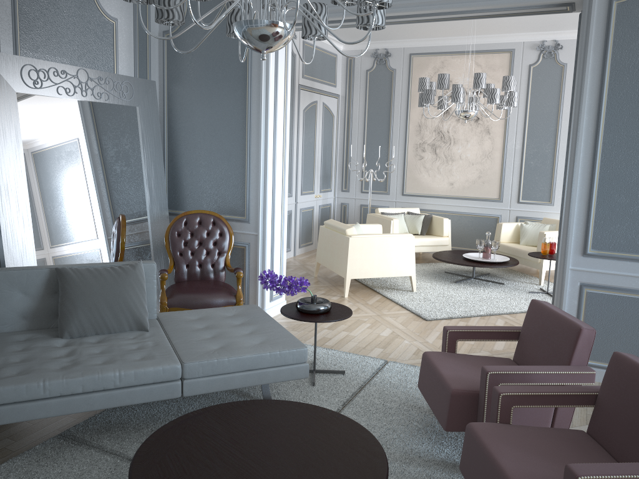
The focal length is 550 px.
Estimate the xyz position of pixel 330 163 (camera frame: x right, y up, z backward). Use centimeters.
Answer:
(15, 90, -755)

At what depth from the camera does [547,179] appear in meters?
6.62

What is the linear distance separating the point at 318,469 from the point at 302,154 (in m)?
5.21

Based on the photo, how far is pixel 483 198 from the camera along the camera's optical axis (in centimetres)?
696

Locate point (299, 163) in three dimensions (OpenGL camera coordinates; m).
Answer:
(-0.25, 0.80, -6.72)

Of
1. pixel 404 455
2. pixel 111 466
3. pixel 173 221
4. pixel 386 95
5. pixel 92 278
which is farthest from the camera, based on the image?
pixel 386 95

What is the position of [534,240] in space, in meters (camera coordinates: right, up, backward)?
(2.39, -0.12, -6.16)

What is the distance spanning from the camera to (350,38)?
7157mm

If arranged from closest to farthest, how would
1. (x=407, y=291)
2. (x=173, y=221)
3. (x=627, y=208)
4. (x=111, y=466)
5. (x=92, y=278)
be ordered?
1. (x=111, y=466)
2. (x=92, y=278)
3. (x=627, y=208)
4. (x=173, y=221)
5. (x=407, y=291)

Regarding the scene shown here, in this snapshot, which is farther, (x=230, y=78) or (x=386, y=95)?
(x=386, y=95)

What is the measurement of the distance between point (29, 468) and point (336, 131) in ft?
19.9

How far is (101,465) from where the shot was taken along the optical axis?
2233mm

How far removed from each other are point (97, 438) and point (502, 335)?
6.32 feet

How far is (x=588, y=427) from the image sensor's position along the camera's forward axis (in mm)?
2003

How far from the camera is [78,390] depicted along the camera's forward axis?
222cm

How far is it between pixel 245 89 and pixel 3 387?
2.63 metres

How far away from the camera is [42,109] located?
11.2 ft

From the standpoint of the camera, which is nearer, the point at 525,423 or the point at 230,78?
the point at 525,423

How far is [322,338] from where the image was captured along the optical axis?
3.87 metres

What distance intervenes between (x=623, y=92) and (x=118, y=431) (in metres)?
3.12

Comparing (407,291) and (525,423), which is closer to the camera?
(525,423)

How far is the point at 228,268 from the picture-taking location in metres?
4.08

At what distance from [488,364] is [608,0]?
2093 millimetres
